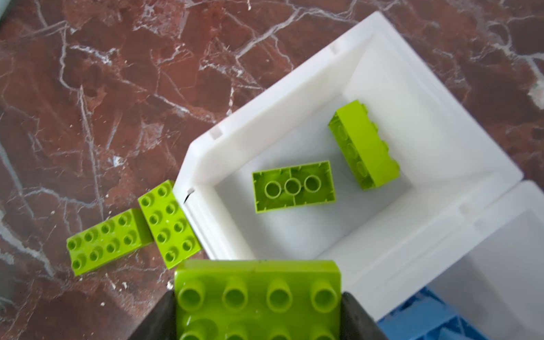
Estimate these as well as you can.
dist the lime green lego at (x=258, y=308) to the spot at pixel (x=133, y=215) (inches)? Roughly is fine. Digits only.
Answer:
6
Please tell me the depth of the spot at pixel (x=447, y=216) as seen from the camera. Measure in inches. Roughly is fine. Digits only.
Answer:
5
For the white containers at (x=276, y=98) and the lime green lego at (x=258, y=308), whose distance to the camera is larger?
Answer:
white containers
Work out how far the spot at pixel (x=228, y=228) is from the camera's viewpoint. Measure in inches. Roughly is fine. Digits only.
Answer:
7
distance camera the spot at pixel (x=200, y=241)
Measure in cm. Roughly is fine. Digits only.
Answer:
19
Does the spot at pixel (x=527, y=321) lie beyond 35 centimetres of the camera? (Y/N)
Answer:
N
